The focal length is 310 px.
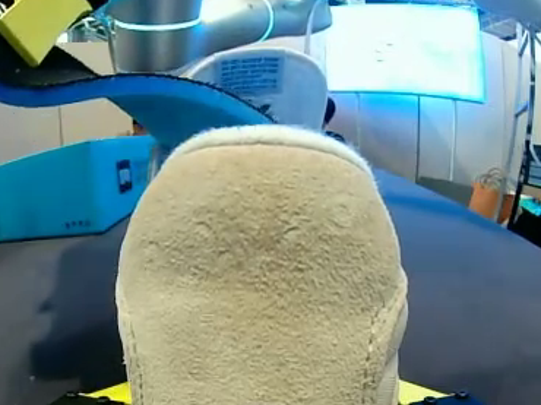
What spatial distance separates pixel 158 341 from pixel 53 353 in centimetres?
17.4

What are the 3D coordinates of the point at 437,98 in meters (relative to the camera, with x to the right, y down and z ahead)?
(1.141, -0.772, 1.850)

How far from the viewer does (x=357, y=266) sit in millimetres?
58

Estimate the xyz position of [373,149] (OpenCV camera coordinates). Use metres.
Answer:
(0.730, -0.396, 2.122)

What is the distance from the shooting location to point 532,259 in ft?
0.94

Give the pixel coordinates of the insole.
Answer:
(81, 85)

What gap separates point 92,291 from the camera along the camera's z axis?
240 mm

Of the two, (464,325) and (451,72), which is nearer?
(464,325)

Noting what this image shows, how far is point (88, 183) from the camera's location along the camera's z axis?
39.5 centimetres

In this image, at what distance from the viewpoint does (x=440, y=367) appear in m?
0.14

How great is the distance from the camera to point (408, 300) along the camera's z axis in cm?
21.8

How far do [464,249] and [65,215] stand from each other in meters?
0.56

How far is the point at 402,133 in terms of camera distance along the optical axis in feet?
6.66

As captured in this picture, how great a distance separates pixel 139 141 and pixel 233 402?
23.37 inches

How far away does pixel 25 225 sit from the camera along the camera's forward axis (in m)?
0.40

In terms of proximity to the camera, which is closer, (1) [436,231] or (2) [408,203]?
(1) [436,231]

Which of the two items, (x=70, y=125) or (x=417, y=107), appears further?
(x=70, y=125)

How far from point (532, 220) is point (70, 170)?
90.21 inches
